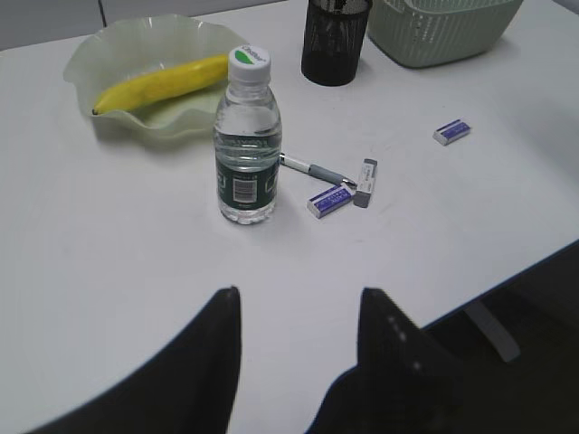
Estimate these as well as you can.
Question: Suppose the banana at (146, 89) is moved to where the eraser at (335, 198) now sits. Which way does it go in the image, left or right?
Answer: right

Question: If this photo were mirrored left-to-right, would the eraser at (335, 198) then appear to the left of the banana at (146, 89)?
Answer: yes

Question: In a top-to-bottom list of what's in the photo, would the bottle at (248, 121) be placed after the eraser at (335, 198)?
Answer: no

